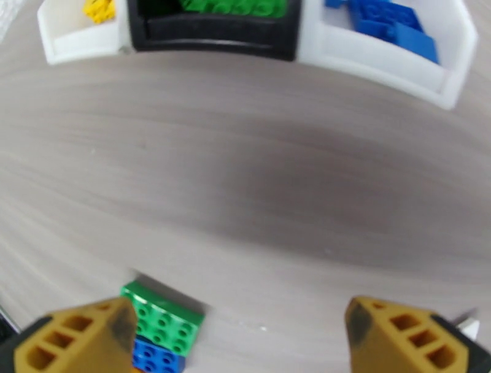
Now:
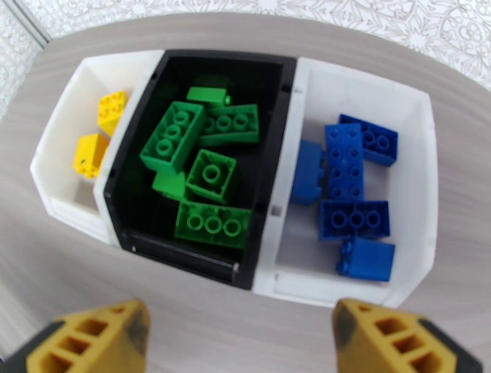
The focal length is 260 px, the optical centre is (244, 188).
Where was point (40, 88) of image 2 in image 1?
out of view
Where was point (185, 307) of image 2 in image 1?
[206, 111]
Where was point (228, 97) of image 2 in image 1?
out of view
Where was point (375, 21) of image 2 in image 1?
out of view
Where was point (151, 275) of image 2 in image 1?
[164, 85]
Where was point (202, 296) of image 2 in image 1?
[229, 94]
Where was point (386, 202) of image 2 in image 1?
[412, 10]
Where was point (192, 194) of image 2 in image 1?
out of view
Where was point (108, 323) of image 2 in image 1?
on the gripper
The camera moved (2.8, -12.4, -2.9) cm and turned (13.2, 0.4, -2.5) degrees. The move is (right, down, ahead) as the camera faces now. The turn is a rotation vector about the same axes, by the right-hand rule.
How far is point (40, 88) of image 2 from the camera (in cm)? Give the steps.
Same point in image 1: out of view, so can't triangulate
Depth: about 34.9 cm
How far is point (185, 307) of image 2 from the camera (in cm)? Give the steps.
Same point in image 1: (206, 111)
Lens distortion: too large to triangulate
Depth: about 21.6 cm
